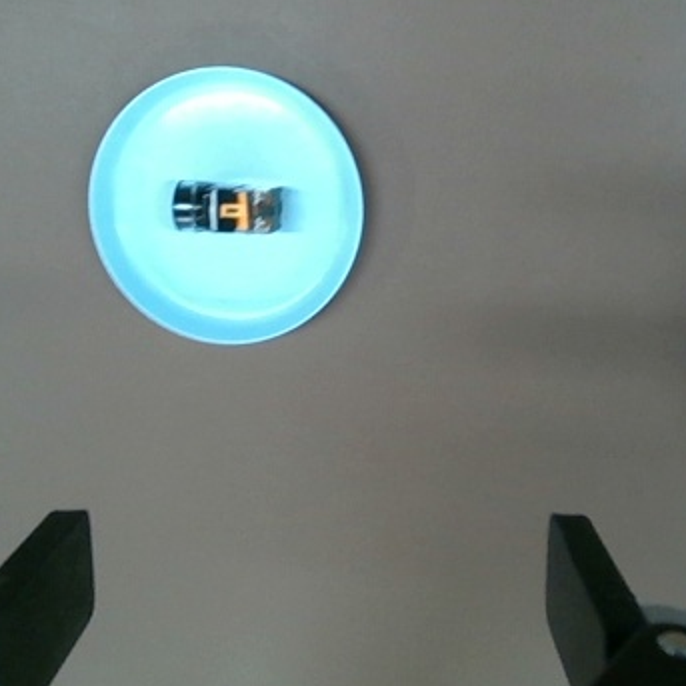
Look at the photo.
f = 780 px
Answer: to be horizontally centred in the photo, the orange switch moves right.
The orange switch located at [227, 209] reaches the blue plate located at [153, 279] after moving, by the camera's directions, 6.0 centimetres left, 4.5 centimetres down and 4.6 centimetres forward.
